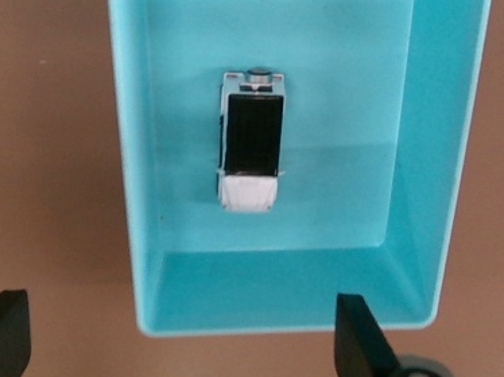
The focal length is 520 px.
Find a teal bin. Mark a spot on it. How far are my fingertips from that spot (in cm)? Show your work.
Where the fingertips would meet: pixel (187, 307), depth ~ 16.4 cm
Teal bin: pixel (363, 2), depth ~ 42.2 cm
Forward = object depth - fingertip depth = 42.2 - 16.4 = 25.8 cm
Right of the fingertips ~ 12.5 cm
Down from the fingertips ~ -15.4 cm
Total distance = sqrt(forward**2 + right**2 + down**2) = sqrt(25.8**2 + 12.5**2 + (-15.4)**2) = 32.5 cm
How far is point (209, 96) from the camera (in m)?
0.448
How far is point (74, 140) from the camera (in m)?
0.458
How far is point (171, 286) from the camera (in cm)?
46.9
